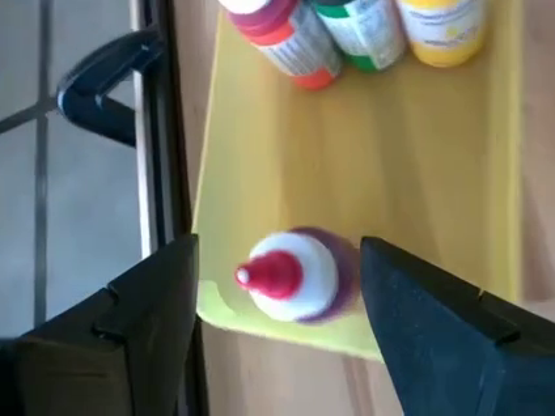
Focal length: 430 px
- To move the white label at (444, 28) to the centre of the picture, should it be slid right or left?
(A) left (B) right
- A
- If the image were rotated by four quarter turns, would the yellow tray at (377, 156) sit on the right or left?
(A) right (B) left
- A
